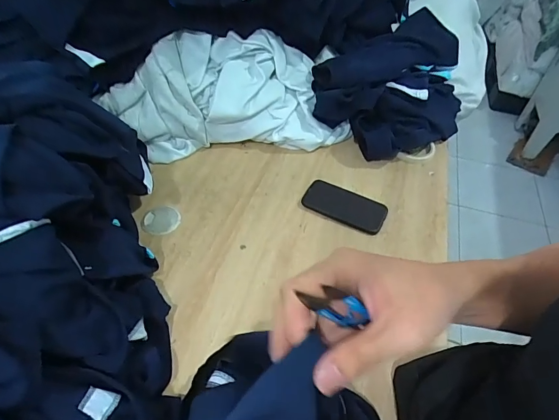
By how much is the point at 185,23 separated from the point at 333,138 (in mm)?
389

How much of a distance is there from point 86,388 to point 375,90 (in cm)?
74.1

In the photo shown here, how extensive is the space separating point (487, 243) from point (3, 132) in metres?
1.887

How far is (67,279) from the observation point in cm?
40.7

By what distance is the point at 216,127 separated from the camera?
80.1cm

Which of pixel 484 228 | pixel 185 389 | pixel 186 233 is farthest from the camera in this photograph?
pixel 484 228

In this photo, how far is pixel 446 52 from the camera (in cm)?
96.0

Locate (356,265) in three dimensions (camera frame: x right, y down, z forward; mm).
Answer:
(54, 39, 262)

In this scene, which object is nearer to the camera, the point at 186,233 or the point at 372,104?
the point at 186,233

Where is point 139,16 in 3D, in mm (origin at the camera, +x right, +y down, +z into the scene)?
(-276, -382, 745)

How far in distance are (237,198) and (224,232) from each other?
10.3 centimetres

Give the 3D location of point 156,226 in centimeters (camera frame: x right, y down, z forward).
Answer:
(-22.0, 2.9, 67.4)

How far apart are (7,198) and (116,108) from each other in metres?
0.476

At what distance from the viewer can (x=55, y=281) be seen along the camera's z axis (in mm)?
394

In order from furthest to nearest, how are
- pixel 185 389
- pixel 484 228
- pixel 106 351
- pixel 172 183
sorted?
pixel 484 228
pixel 172 183
pixel 185 389
pixel 106 351

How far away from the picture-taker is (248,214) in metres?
0.703

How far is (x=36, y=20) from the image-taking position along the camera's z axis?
2.285 ft

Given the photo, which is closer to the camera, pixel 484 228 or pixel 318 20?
pixel 318 20

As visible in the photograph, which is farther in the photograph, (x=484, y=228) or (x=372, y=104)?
(x=484, y=228)

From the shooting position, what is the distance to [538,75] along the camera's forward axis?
2.140 m

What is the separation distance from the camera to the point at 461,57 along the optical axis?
984 millimetres

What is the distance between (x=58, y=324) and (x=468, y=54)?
110.4 centimetres

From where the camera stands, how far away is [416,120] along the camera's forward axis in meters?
0.833
